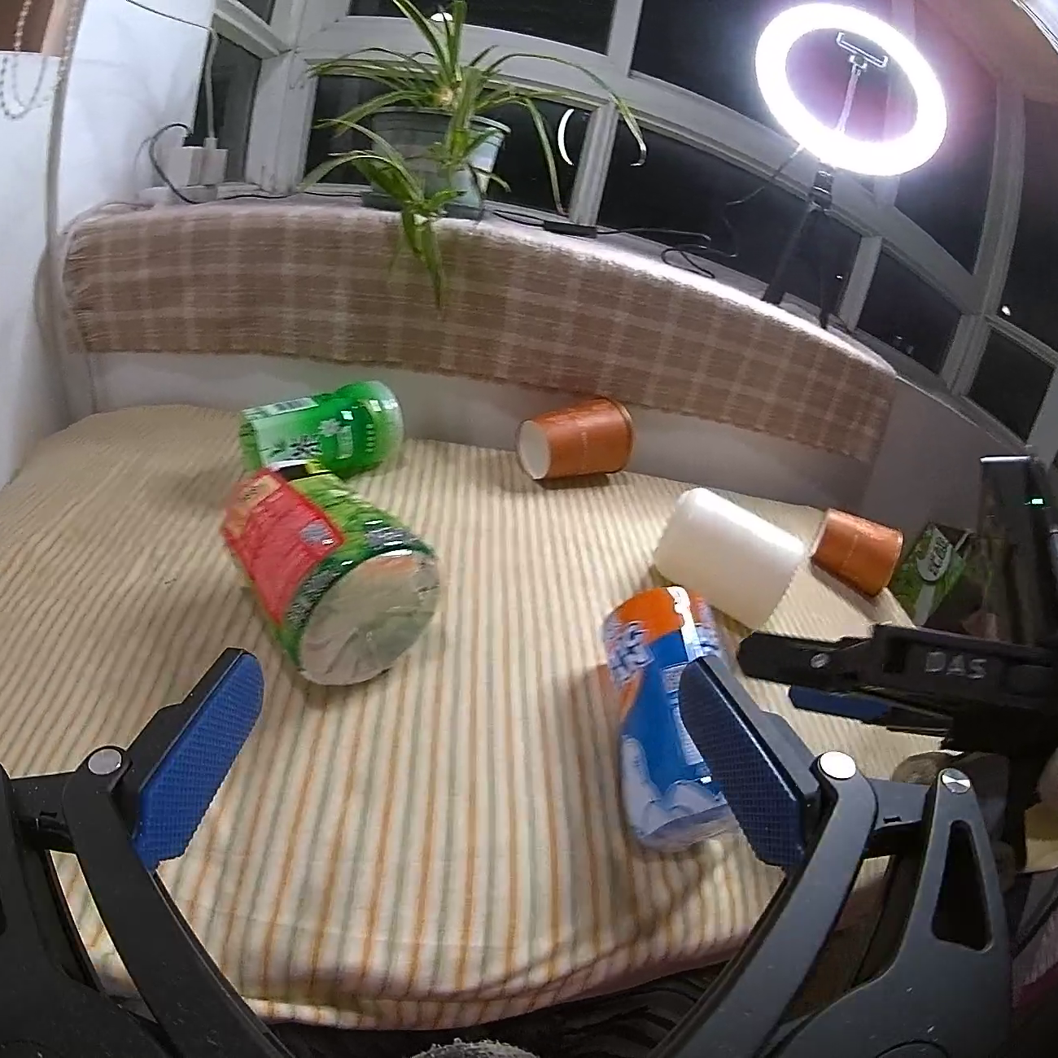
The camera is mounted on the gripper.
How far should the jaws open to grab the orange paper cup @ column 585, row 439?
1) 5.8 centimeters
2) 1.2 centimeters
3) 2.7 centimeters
1

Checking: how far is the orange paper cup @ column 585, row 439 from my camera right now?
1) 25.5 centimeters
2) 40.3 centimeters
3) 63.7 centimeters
2

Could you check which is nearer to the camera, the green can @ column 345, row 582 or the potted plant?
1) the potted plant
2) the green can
2

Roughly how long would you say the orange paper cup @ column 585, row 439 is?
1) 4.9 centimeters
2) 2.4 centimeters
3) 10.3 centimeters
3

